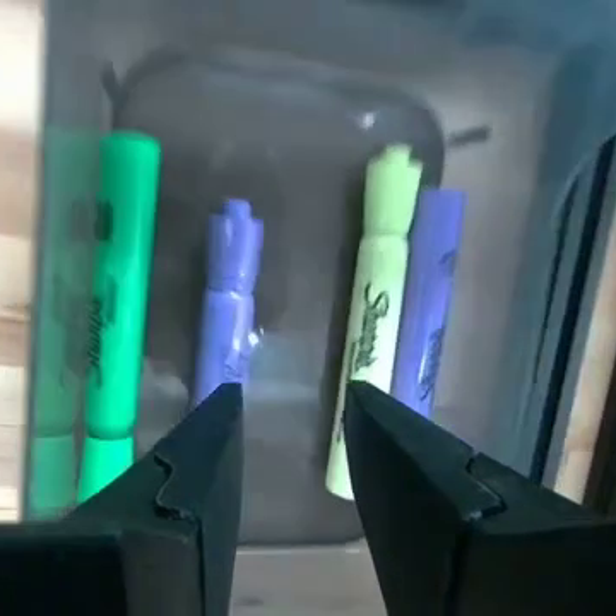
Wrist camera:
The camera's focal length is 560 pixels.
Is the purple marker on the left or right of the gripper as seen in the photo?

left

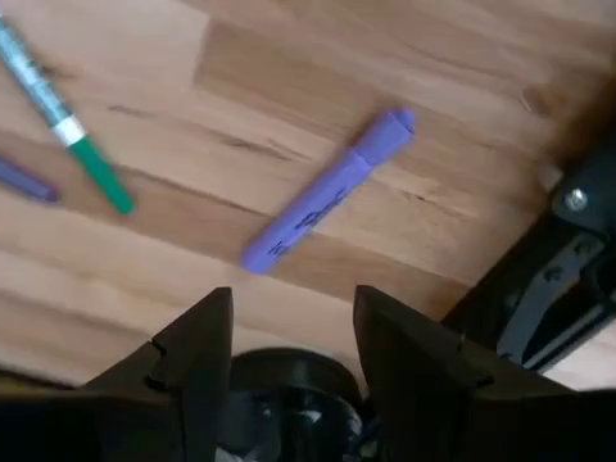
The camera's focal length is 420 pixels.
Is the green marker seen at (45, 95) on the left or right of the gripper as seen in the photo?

left

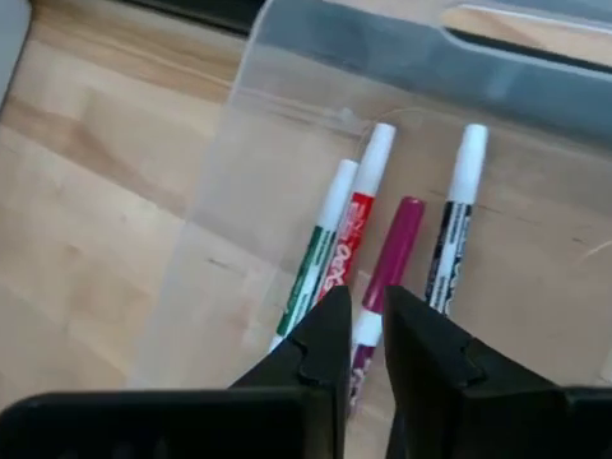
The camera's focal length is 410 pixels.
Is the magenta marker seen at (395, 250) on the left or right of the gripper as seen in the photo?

right

